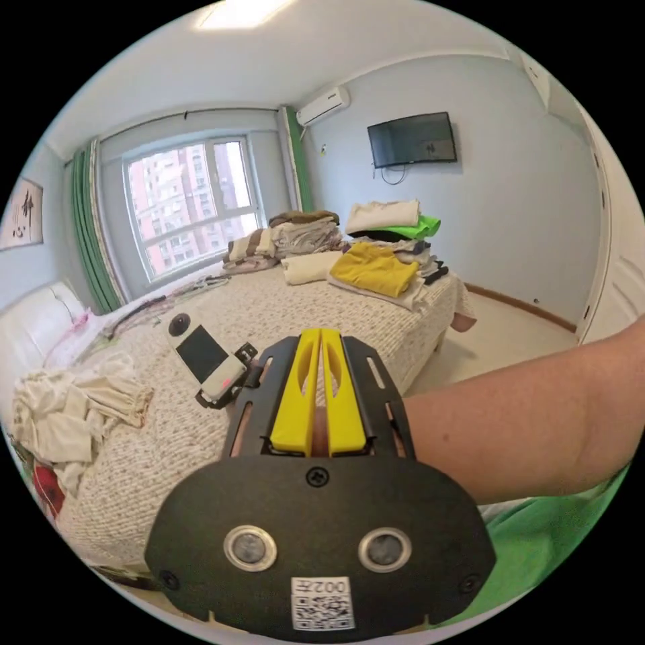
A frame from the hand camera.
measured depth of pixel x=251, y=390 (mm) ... 78
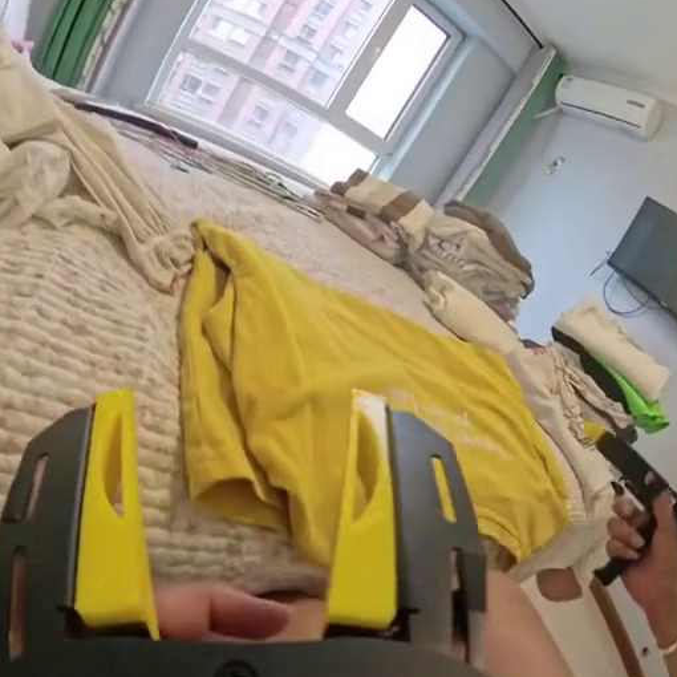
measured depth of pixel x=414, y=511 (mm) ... 80
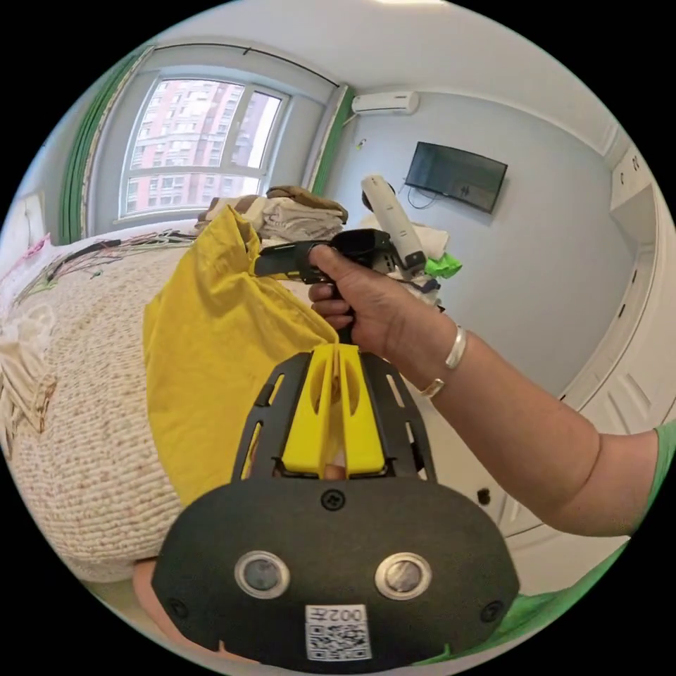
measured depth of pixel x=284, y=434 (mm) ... 69
